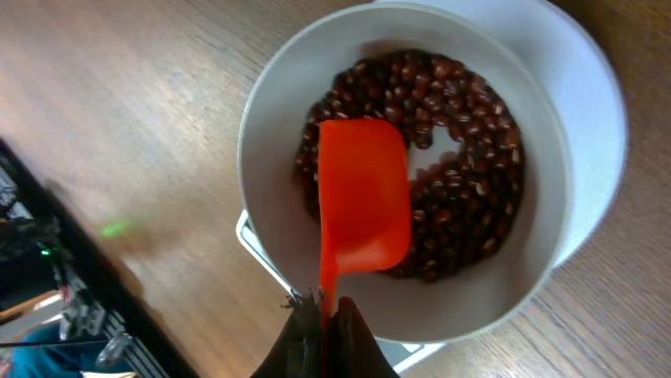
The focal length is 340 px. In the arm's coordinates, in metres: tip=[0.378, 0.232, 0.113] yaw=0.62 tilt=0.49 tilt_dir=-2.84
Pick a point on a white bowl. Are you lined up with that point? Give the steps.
White bowl: at (415, 313)
Going straight down, the gripper lands at: (404, 226)
Gap right in the picture ≈ 0.012 m
Gap up in the picture ≈ -0.027 m
Picture right, in the arm's axes = (cos(yaw), sin(yaw)) = (cos(0.62), sin(0.62)) = (0.814, 0.581)
Picture up, in the arm's axes = (-sin(yaw), cos(yaw)) = (-0.581, 0.814)
Move = gap right × picture right + gap up × picture up = 0.012 × (0.814, 0.581) + (-0.027) × (-0.581, 0.814) = (0.025, -0.015) m
Target = tip + move = (0.378, 0.232) + (0.025, -0.015) = (0.403, 0.217) m
Length of the move = √(0.025² + (-0.015)²) = 0.029 m
Lined up (within 0.02 m)? 0.029 ≥ 0.02, so no
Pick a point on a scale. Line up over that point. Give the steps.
Scale: at (529, 25)
Going straight down, the gripper lands at: (404, 226)
Gap right in the picture ≈ 0.038 m
Gap up in the picture ≈ 0.083 m
Picture right, in the arm's axes = (cos(yaw), sin(yaw)) = (cos(0.62), sin(0.62)) = (0.814, 0.581)
Picture up, in the arm's axes = (-sin(yaw), cos(yaw)) = (-0.581, 0.814)
Move = gap right × picture right + gap up × picture up = 0.038 × (0.814, 0.581) + 0.083 × (-0.581, 0.814) = (-0.017, 0.090) m
Target = tip + move = (0.378, 0.232) + (-0.017, 0.090) = (0.361, 0.322) m
Length of the move = √((-0.017)² + 0.090²) = 0.092 m
Already lined up (within 0.02 m)? 0.092 ≥ 0.02, so no
